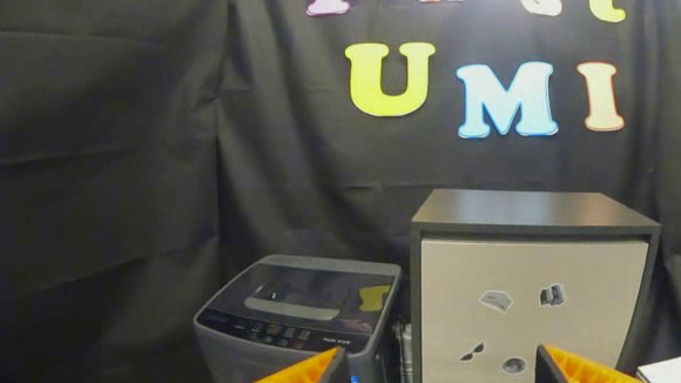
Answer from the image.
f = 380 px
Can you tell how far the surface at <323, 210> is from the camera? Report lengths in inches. about 48.0 inches
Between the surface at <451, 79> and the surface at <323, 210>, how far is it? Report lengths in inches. about 25.3 inches
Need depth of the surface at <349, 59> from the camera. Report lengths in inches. about 47.9 inches
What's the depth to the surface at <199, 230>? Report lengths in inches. about 45.6 inches
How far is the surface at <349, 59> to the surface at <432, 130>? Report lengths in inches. about 15.5 inches
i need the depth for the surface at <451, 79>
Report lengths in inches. about 46.4 inches
